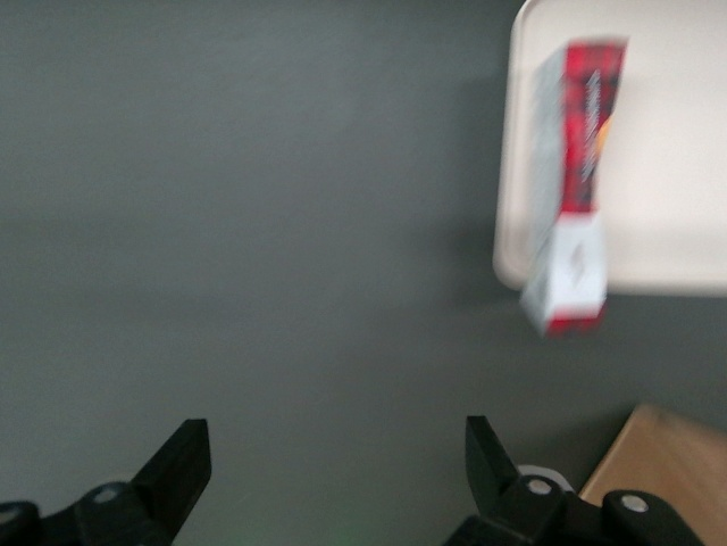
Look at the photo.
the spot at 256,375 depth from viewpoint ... 51.6 cm
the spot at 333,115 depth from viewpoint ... 42.3 cm
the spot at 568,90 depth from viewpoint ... 34.8 cm
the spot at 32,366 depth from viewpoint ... 54.4 cm
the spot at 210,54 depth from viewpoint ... 41.7 cm
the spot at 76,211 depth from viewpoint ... 47.8 cm
